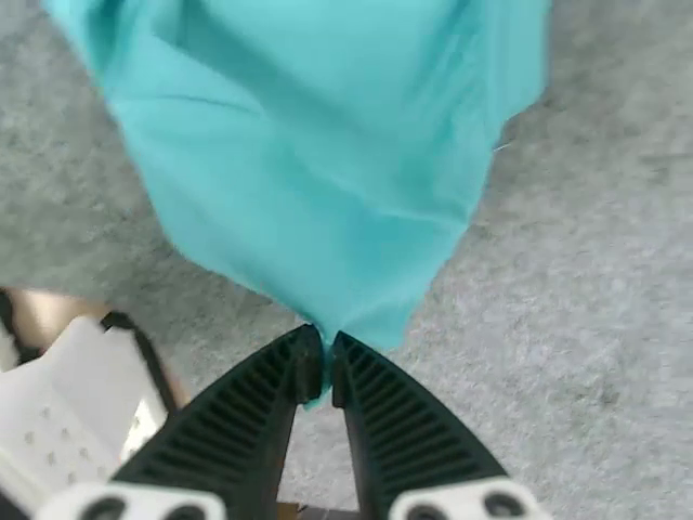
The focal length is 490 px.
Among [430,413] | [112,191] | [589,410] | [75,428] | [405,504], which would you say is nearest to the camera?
[405,504]

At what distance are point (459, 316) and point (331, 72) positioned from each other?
0.438ft

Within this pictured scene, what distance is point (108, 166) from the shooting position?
7.65 inches

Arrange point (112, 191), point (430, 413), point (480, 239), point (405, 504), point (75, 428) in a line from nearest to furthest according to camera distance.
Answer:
point (405, 504) → point (430, 413) → point (75, 428) → point (112, 191) → point (480, 239)

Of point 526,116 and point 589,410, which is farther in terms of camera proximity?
point 589,410

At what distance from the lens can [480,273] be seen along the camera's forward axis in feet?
0.79

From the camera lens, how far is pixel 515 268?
0.798 feet

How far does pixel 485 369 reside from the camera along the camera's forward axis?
26.2 centimetres

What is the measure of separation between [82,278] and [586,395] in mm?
266

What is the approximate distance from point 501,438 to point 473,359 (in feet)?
0.19

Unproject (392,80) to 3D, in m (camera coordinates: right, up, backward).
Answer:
(0.014, 0.069, -0.187)

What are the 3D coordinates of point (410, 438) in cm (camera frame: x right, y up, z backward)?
(1.0, -3.3, -9.2)

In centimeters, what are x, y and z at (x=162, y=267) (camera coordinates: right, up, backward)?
(-8.4, -0.3, -21.2)

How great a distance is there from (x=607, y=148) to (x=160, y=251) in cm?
20.8

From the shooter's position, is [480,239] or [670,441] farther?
[670,441]

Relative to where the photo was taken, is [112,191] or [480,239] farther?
[480,239]

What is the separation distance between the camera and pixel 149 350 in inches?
8.76

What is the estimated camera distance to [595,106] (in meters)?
0.22

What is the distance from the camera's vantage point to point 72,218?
198 mm

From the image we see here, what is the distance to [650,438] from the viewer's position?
0.30 m

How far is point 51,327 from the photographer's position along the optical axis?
0.707 feet

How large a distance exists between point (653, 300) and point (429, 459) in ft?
0.76

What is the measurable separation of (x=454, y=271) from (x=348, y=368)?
0.13m
